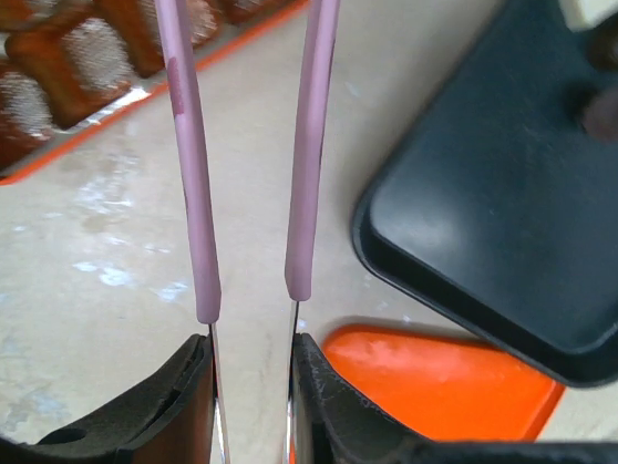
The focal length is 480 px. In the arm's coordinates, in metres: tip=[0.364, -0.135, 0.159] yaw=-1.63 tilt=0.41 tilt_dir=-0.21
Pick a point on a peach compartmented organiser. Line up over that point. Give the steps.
Peach compartmented organiser: pixel (0, 48)
Where the gripper would land: (249, 202)
Error right in the image ≈ -0.099 m
Error up in the image ≈ 0.083 m
Image right, in the arm's axes = (cos(yaw), sin(yaw)) = (cos(-1.63), sin(-1.63)) = (-0.059, -0.998)
Image up, in the arm's axes = (-sin(yaw), cos(yaw)) = (0.998, -0.059)
Move = error right × image right + error up × image up = -0.099 × (-0.059, -0.998) + 0.083 × (0.998, -0.059) = (0.089, 0.094) m
Goal = tip + move = (0.364, -0.135) + (0.089, 0.094) = (0.453, -0.041) m
Length of the move = √(0.089² + 0.094²) = 0.129 m
Lined up before moving (within 0.02 m)? 0.129 ≥ 0.02, so no
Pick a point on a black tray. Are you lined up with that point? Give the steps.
Black tray: pixel (560, 236)
Where the gripper would land: (249, 202)
Error right in the image ≈ 0.197 m
Error up in the image ≈ -0.024 m
Image right, in the arm's axes = (cos(yaw), sin(yaw)) = (cos(-1.63), sin(-1.63)) = (-0.059, -0.998)
Image up, in the arm's axes = (-sin(yaw), cos(yaw)) = (0.998, -0.059)
Move = error right × image right + error up × image up = 0.197 × (-0.059, -0.998) + (-0.024) × (0.998, -0.059) = (-0.036, -0.195) m
Goal = tip + move = (0.364, -0.135) + (-0.036, -0.195) = (0.328, -0.330) m
Length of the move = √((-0.036)² + (-0.195)²) = 0.198 m
Lined up (within 0.02 m)? 0.198 ≥ 0.02, so no
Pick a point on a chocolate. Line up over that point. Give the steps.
Chocolate: pixel (613, 109)
Where the gripper would land: (249, 202)
Error right in the image ≈ 0.198 m
Error up in the image ≈ 0.055 m
Image right, in the arm's axes = (cos(yaw), sin(yaw)) = (cos(-1.63), sin(-1.63)) = (-0.059, -0.998)
Image up, in the arm's axes = (-sin(yaw), cos(yaw)) = (0.998, -0.059)
Move = error right × image right + error up × image up = 0.198 × (-0.059, -0.998) + 0.055 × (0.998, -0.059) = (0.043, -0.201) m
Goal = tip + move = (0.364, -0.135) + (0.043, -0.201) = (0.407, -0.336) m
Length of the move = √(0.043² + (-0.201)²) = 0.206 m
Lined up before moving (within 0.02 m)? 0.206 ≥ 0.02, so no
